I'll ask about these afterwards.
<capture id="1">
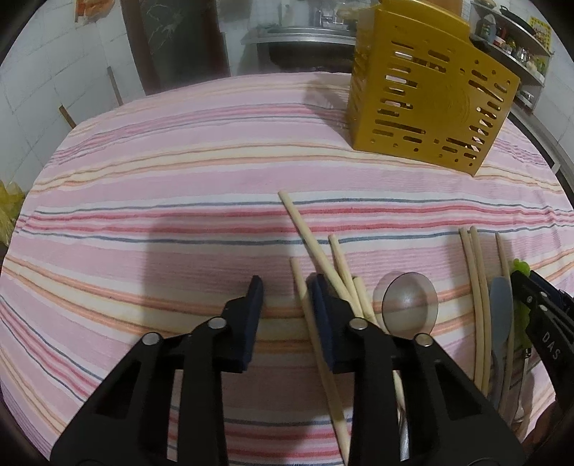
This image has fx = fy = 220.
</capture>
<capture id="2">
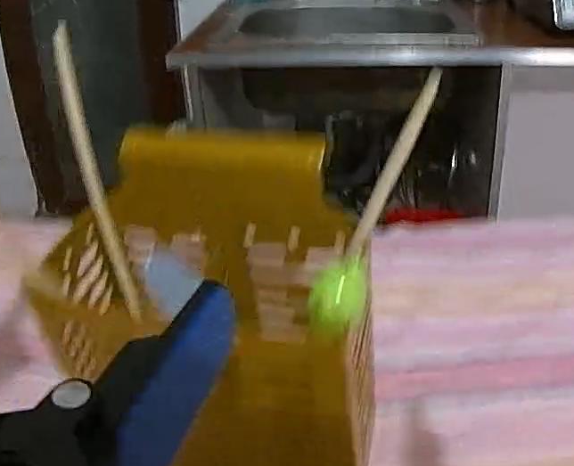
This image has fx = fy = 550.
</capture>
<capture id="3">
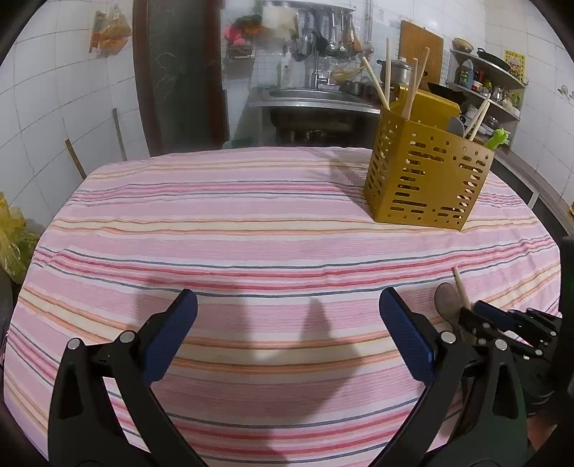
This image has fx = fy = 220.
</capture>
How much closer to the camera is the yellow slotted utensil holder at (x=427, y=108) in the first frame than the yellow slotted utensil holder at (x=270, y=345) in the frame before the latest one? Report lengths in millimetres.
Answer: 68
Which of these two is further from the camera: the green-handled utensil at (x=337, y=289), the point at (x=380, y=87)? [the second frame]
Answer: point at (x=380, y=87)
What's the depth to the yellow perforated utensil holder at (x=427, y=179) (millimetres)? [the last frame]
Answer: 212
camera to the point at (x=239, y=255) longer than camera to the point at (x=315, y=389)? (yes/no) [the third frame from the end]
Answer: yes
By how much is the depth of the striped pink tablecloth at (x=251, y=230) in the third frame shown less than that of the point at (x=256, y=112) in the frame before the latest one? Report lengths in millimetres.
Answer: 959
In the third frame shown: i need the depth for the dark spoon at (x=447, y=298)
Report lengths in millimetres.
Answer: 170
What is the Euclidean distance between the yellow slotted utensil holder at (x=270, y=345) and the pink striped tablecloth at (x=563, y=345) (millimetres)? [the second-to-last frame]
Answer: 218
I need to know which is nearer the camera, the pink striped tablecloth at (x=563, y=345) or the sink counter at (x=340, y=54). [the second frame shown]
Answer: pink striped tablecloth
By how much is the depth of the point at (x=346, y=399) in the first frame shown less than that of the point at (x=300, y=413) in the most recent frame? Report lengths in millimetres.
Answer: 26
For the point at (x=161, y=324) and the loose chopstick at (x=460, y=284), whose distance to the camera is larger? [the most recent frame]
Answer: loose chopstick at (x=460, y=284)
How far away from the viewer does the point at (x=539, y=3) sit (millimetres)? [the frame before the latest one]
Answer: 961
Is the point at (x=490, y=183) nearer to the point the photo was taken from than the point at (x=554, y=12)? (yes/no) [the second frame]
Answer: no
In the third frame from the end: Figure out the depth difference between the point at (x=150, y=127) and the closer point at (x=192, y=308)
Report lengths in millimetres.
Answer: 103
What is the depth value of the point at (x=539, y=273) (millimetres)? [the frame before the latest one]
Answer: 376
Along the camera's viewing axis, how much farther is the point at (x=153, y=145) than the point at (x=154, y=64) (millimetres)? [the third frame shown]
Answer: 398
